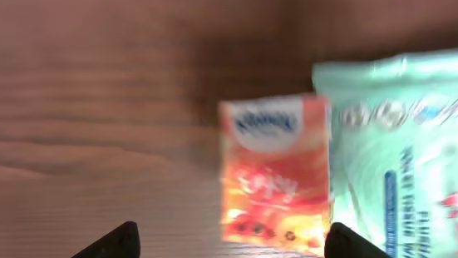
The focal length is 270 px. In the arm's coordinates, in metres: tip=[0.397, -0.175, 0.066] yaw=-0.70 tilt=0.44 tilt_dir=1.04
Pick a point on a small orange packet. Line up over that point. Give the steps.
Small orange packet: at (275, 128)
Spot straight below the gripper: (235, 206)
Error right in the picture ≈ 0.018 m
Error up in the picture ≈ 0.039 m
Picture right, in the arm's axes = (cos(yaw), sin(yaw)) = (cos(-0.70), sin(-0.70)) = (0.765, -0.644)
Picture up, in the arm's axes = (-sin(yaw), cos(yaw)) = (0.644, 0.765)
Move = error right × picture right + error up × picture up = 0.018 × (0.765, -0.644) + 0.039 × (0.644, 0.765) = (0.039, 0.018) m
Goal = tip + move = (0.397, -0.175) + (0.039, 0.018) = (0.436, -0.157) m
Distance to move = √(0.039² + 0.018²) = 0.043 m
Already lined up (within 0.02 m)? 0.043 ≥ 0.02, so no
